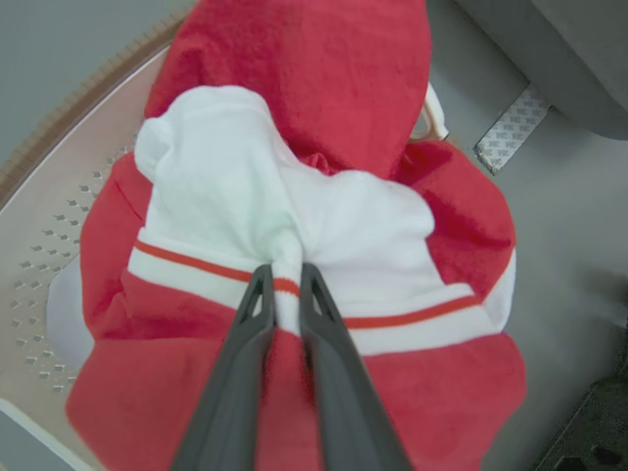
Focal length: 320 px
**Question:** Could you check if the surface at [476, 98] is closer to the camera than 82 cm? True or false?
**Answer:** true

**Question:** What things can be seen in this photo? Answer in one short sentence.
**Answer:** A red and white piece of fabric, gripper fingers, a pale basket with small holes, a silver patterned strip and a dark object in the corner, over a grey surface.

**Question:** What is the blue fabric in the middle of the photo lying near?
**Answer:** The fabric is red and white, not blue; it's by a pale basket.

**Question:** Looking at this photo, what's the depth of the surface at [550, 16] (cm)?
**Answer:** 30.2

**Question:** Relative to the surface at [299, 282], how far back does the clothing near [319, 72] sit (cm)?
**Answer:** 8.2

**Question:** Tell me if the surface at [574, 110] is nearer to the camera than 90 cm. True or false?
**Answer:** true

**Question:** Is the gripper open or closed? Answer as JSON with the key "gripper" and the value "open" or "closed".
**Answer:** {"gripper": "closed"}

